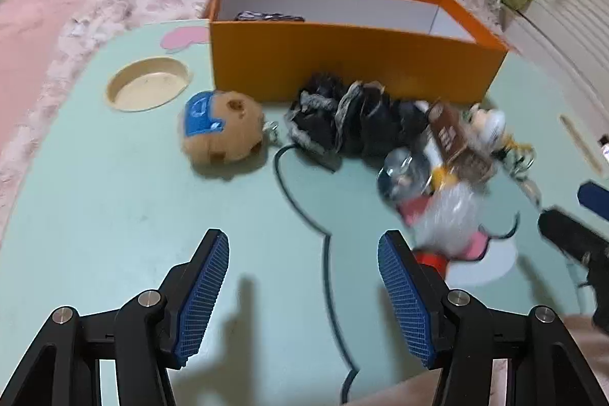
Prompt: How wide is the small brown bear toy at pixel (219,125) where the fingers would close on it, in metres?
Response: about 0.050m

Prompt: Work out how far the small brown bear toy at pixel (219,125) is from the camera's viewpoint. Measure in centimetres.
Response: about 17.1cm

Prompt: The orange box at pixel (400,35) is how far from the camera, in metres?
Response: about 0.193m

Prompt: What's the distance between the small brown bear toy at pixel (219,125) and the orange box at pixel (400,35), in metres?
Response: about 0.132m

